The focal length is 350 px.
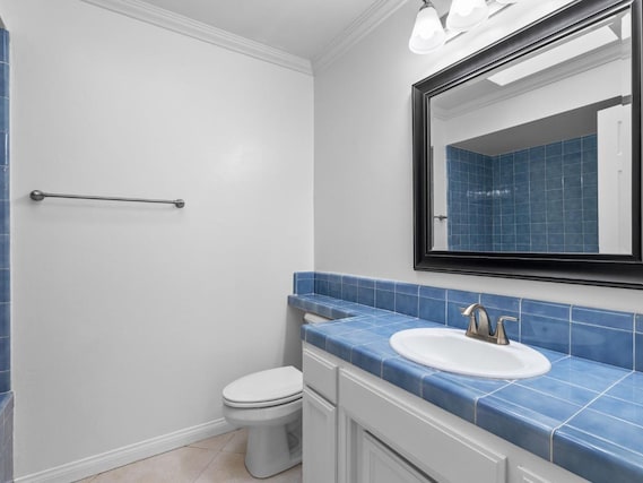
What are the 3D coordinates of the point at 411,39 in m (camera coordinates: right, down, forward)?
(0.37, -0.83, 1.41)

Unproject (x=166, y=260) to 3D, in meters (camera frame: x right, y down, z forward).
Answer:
(-0.83, 0.10, 1.90)

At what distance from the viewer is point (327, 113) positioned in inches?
89.0

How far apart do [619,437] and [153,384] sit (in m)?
1.94

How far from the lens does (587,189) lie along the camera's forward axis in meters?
1.04

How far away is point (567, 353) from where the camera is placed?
106 centimetres

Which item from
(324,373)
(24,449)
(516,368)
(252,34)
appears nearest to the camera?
(516,368)

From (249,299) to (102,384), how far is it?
0.82 m

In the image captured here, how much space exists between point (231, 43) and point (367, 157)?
1.06 metres

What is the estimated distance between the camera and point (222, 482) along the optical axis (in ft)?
5.37

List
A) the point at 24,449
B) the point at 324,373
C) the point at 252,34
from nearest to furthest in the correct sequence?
the point at 324,373 → the point at 24,449 → the point at 252,34

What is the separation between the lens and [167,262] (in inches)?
75.1

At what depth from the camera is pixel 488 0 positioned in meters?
1.29

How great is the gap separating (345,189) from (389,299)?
2.36 ft

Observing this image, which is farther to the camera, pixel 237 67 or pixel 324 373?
pixel 237 67

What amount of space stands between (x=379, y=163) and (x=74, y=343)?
173 centimetres

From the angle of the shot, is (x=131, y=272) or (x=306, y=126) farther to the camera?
(x=306, y=126)

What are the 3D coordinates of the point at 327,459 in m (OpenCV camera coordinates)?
(0.02, 0.78, 1.25)

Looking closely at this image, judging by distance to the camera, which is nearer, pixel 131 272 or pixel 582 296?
pixel 582 296

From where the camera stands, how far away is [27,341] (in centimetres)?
160

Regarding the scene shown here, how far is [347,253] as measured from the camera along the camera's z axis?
2079mm

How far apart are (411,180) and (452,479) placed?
1.19 meters

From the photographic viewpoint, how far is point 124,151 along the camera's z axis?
1.79m
